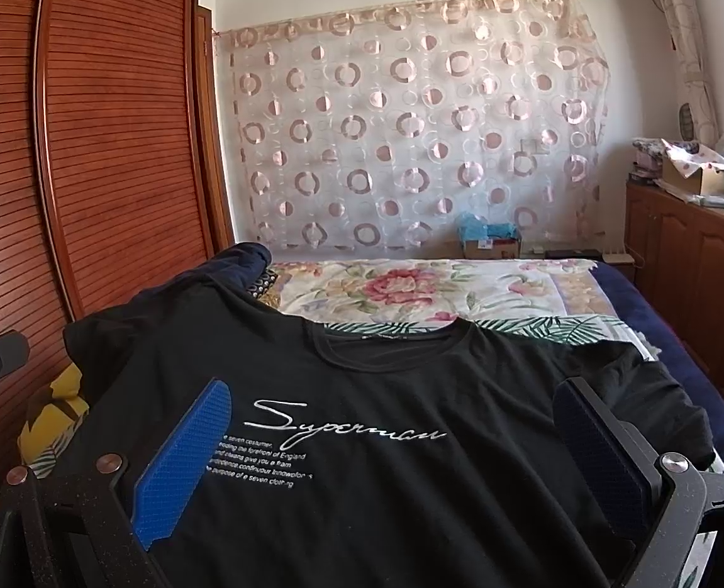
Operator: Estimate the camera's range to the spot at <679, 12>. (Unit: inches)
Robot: 45.4
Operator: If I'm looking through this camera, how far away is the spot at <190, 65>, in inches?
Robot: 48.6
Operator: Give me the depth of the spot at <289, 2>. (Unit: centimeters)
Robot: 195.6
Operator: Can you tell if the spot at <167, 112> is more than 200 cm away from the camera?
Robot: no
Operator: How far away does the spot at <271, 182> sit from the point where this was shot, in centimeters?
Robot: 237.3
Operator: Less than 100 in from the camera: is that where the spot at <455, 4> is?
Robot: yes
